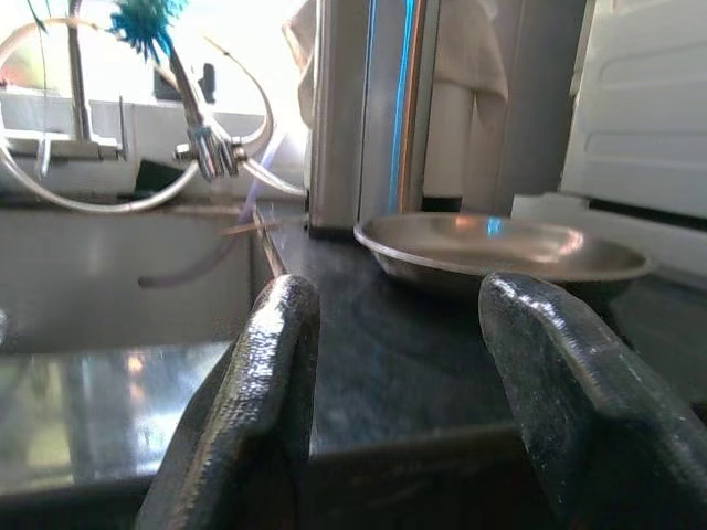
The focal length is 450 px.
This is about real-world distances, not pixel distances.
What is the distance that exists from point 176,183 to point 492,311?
55.9 centimetres

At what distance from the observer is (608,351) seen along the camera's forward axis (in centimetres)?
6.4

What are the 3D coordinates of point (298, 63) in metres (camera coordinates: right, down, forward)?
(-0.070, -0.251, 0.553)

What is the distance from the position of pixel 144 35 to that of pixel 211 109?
0.205 m

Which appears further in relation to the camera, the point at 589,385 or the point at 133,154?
the point at 133,154

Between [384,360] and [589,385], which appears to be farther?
[384,360]

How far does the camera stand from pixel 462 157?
1.941 feet

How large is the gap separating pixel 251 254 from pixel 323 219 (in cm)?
18.6

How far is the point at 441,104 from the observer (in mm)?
552

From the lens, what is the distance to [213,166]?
0.459 meters

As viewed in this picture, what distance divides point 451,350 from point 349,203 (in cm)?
23.2

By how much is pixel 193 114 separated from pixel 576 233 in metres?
0.378

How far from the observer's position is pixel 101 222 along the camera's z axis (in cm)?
55.7

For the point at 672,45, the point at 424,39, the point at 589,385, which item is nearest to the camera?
the point at 589,385

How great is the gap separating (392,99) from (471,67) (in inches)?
8.35

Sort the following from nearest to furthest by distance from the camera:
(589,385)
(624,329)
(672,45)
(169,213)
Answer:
1. (589,385)
2. (624,329)
3. (672,45)
4. (169,213)

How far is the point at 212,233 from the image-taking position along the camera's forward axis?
0.596 m

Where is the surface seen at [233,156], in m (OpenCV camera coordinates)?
(-0.130, -0.115, 0.475)

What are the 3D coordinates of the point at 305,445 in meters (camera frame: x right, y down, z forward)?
(-0.008, 0.031, 0.075)

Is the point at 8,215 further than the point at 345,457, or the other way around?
the point at 8,215

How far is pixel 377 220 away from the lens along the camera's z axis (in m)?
0.373

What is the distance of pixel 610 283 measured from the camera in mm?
238

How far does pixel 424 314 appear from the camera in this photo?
0.263m
